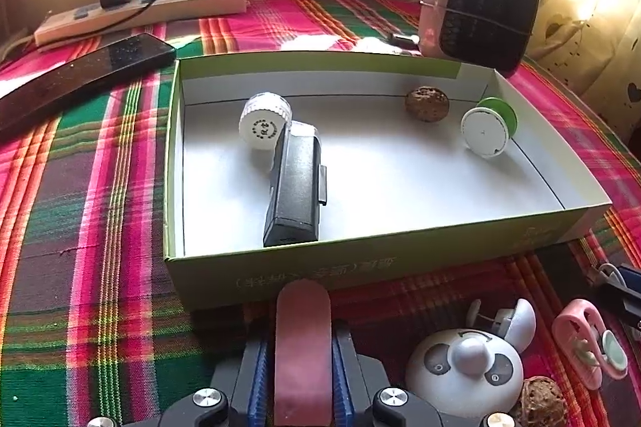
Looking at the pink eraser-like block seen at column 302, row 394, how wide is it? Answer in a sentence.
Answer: For the pink eraser-like block seen at column 302, row 394, the width is 1.7 cm.
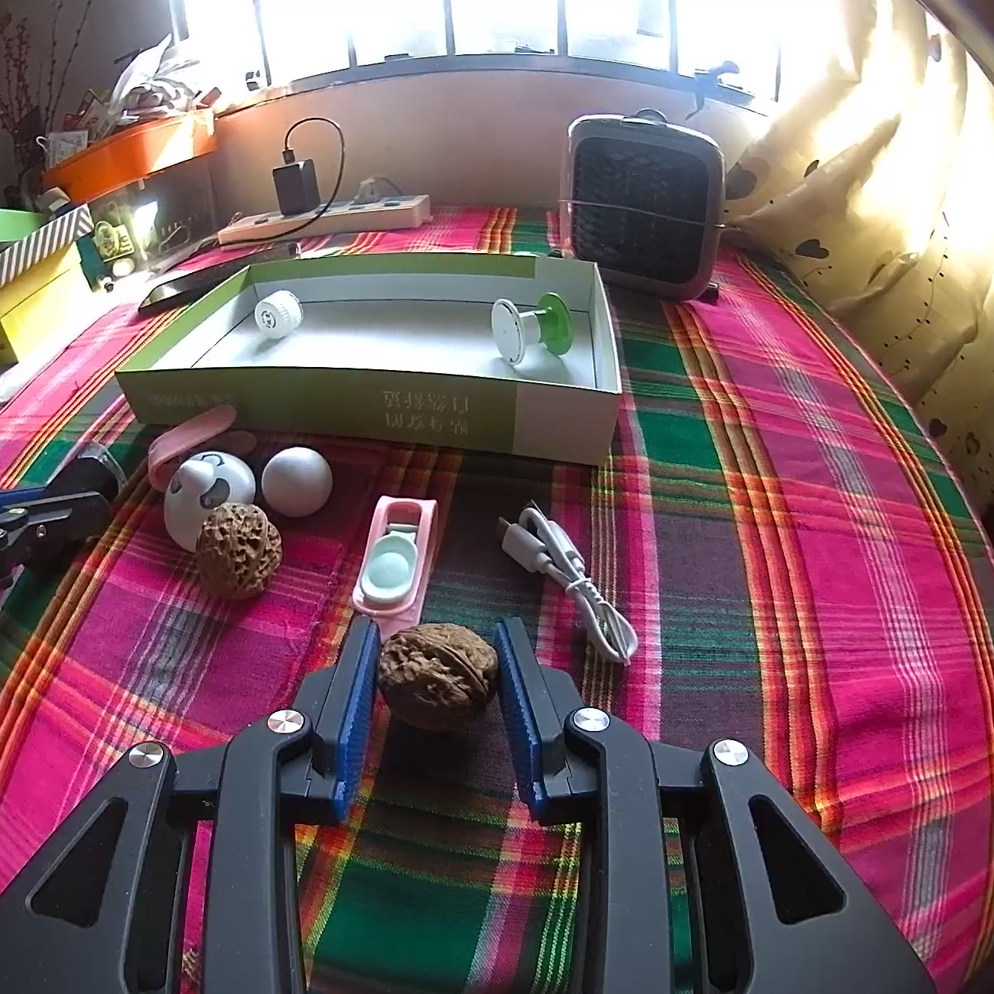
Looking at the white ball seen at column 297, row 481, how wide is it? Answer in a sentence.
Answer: For the white ball seen at column 297, row 481, the width is 2.6 cm.
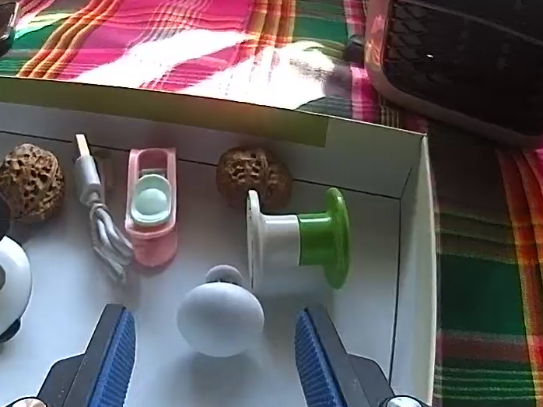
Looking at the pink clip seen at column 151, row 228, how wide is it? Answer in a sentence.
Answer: For the pink clip seen at column 151, row 228, the width is 1.7 cm.
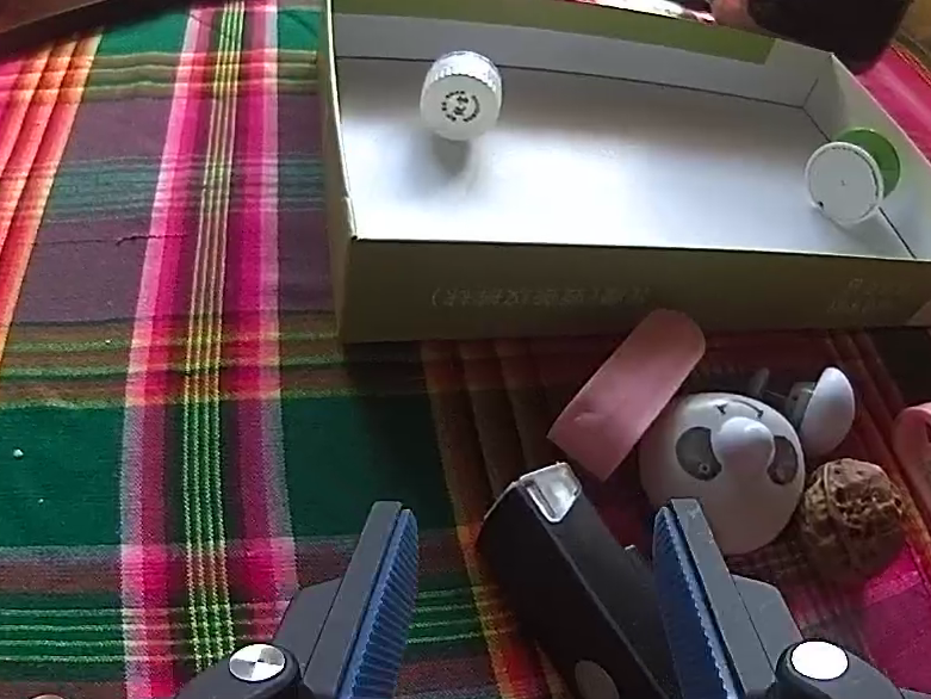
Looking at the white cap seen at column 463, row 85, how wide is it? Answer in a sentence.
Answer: For the white cap seen at column 463, row 85, the width is 2.7 cm.
